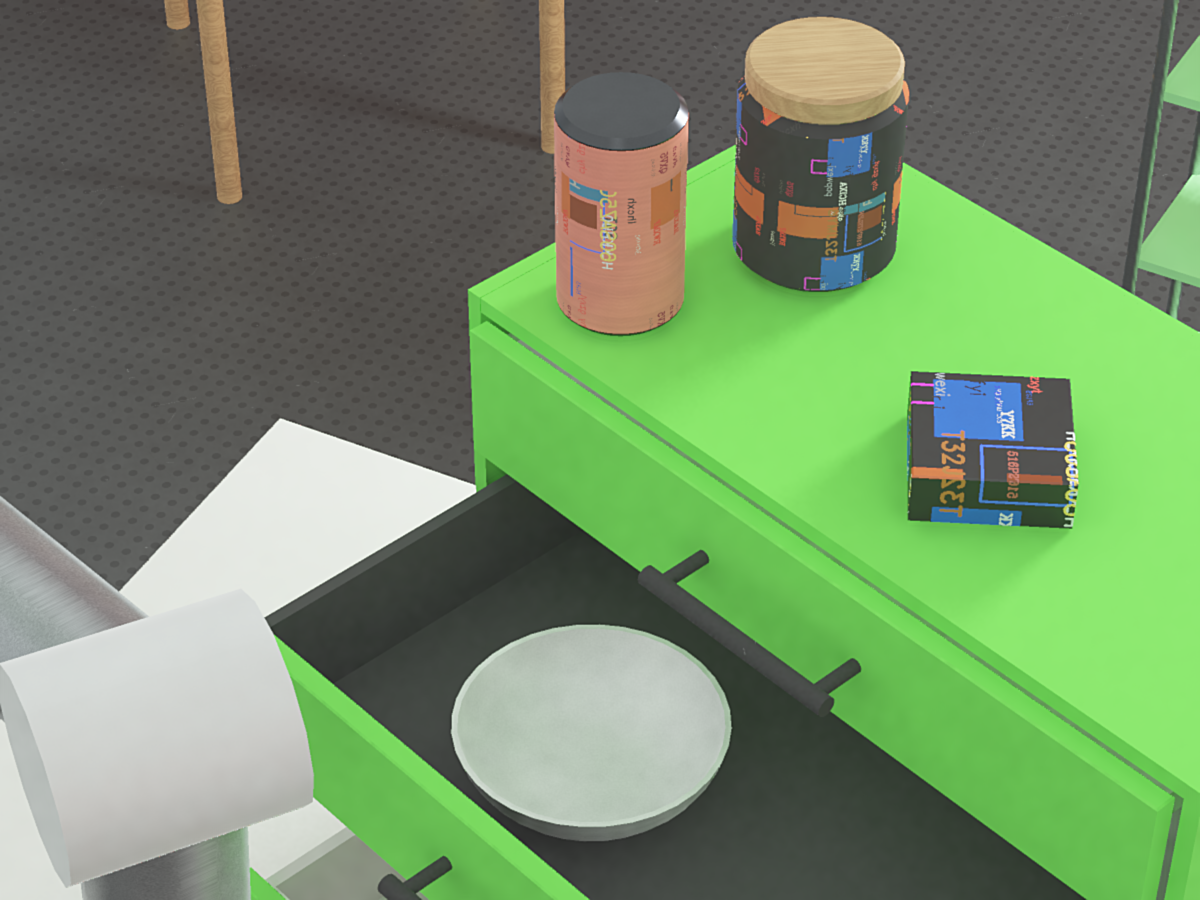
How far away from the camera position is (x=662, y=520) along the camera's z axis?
4.713ft

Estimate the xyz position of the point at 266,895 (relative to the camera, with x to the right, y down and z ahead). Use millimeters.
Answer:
(-183, 244, 1577)

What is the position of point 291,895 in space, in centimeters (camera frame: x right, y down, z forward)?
(-17.3, 25.0, 161.7)

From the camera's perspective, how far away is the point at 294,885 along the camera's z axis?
1.614 meters

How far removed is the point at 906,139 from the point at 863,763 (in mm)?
1943

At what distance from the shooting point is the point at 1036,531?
1359 millimetres

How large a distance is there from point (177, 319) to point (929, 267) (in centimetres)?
170.6

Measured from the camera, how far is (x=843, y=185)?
1450mm

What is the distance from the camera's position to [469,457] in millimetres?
2928

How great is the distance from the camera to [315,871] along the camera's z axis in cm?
162.2

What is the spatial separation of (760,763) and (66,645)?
470mm

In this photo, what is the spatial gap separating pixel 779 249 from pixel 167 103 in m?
2.052

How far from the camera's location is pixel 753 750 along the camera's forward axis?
1.509m

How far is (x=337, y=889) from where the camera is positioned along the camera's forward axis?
1.646 meters

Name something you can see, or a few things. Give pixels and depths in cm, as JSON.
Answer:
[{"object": "bowl", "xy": [591, 731], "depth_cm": 151.4}, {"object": "jar", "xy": [819, 154], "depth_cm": 143.6}]

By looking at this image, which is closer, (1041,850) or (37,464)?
(1041,850)

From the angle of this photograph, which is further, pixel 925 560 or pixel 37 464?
pixel 37 464

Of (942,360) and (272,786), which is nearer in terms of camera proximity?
(272,786)
